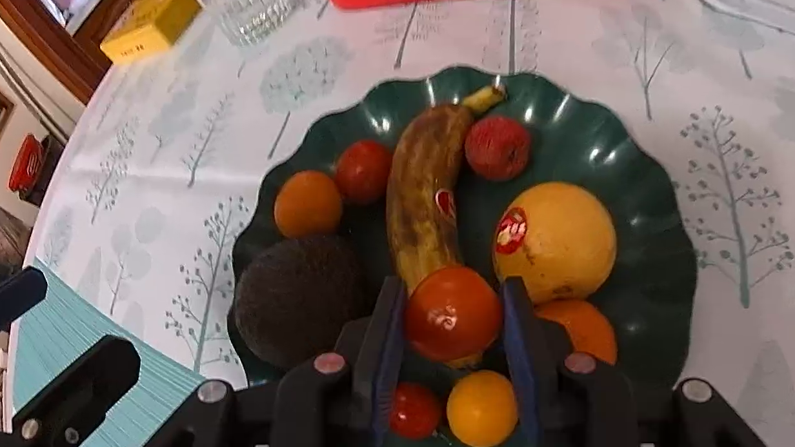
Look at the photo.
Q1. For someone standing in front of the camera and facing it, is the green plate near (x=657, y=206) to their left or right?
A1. Left.

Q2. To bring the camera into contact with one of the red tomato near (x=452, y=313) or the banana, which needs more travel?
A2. The banana.

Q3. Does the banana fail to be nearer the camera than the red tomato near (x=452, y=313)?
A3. Yes.

